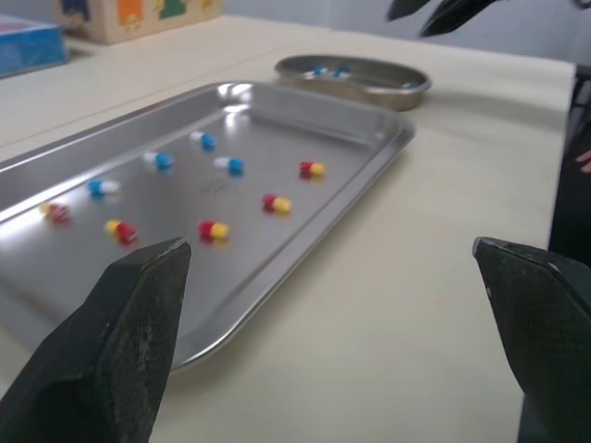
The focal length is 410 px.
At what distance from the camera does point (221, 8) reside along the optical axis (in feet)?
2.753

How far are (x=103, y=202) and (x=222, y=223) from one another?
0.281 feet

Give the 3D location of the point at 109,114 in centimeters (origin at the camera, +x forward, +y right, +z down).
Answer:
(40.8, -18.5, -10.7)

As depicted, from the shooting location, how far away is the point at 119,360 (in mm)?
62

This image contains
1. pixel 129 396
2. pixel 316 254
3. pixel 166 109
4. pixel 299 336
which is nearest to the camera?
pixel 129 396

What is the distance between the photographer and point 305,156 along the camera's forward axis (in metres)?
0.338

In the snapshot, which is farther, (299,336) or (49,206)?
(49,206)

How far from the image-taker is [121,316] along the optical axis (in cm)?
6.4

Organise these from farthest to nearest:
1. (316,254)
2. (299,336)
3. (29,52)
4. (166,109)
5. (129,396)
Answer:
(29,52), (166,109), (316,254), (299,336), (129,396)

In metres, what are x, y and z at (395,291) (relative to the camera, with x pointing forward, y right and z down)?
(0.212, 0.052, 0.036)

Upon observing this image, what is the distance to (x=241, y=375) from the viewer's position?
6.69 inches

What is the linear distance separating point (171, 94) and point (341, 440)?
16.09 inches

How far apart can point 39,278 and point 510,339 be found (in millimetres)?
220

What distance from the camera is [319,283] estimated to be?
0.215m

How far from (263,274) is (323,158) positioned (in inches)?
6.43

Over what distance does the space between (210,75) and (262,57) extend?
0.339 feet

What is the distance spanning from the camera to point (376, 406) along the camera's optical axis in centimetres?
16.1

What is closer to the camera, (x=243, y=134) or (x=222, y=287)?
(x=222, y=287)

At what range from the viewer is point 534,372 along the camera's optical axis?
78 millimetres

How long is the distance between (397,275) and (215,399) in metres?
0.113

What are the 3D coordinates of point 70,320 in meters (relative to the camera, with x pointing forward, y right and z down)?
(0.064, -0.035, 0.015)

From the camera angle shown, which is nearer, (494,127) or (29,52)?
(494,127)

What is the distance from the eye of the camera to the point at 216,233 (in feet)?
0.801
